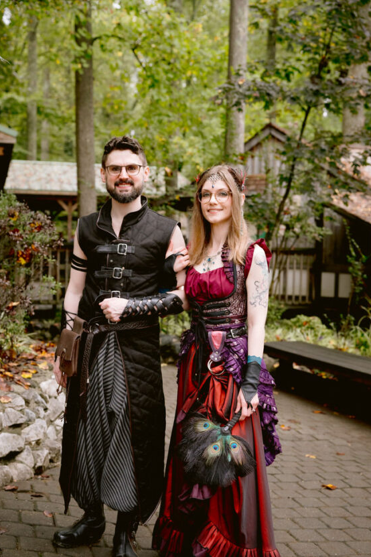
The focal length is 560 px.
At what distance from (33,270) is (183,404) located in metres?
3.02

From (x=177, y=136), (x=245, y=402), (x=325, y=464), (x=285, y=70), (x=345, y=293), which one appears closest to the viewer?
(x=245, y=402)

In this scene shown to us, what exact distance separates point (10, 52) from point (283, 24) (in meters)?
9.46

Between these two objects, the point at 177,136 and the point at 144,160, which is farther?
the point at 177,136

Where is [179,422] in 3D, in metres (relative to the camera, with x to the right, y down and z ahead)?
(-0.03, 0.76, 2.94)

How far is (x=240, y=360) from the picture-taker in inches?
111

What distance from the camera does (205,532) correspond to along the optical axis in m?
2.73

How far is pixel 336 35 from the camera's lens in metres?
9.07

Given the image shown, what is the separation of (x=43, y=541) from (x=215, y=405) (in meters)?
1.39

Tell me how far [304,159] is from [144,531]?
674 centimetres

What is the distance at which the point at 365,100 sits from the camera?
321 inches

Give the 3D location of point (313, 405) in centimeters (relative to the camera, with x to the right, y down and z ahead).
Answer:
(161, 160, 708)

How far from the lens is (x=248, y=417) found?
278 centimetres

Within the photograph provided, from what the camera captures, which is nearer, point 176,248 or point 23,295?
point 176,248

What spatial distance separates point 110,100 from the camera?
1514 cm

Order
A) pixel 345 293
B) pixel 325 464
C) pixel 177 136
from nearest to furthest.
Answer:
1. pixel 325 464
2. pixel 345 293
3. pixel 177 136

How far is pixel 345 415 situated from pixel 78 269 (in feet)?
15.1

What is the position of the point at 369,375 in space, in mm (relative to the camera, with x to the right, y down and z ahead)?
(1920, 1005, 5884)

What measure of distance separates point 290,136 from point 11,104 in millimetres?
14438

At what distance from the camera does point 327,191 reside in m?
9.54

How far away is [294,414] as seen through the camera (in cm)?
661

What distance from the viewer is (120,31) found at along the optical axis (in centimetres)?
1121

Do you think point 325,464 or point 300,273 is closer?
point 325,464
